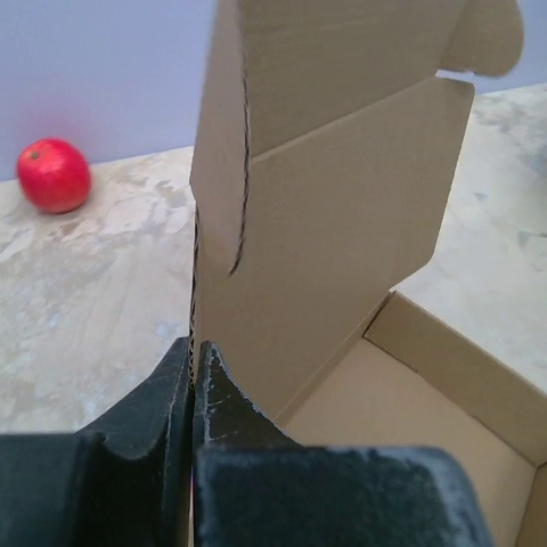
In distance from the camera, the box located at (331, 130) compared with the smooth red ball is closer.
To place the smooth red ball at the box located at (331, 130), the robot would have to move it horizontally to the right in the image.
